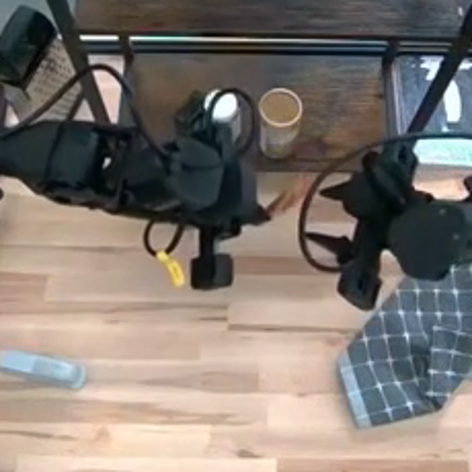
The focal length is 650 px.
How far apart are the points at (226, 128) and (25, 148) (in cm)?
22.0
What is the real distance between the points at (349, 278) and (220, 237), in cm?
14.8
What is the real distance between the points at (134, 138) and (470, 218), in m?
0.308
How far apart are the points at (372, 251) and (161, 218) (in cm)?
21.8
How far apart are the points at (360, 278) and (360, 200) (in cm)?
8.2
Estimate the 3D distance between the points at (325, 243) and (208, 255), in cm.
12.6
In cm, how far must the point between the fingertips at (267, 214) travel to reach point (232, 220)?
7.5
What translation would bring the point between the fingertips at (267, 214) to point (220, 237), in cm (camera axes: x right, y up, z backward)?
-5.4, -1.8, 6.4
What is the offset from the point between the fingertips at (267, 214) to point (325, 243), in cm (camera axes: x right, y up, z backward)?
5.7, -2.3, 7.3
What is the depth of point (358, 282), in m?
0.636
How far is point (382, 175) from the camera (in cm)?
62.4
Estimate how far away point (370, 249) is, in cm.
67.1
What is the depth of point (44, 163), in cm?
59.6
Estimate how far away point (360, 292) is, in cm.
63.3
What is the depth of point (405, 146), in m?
0.692
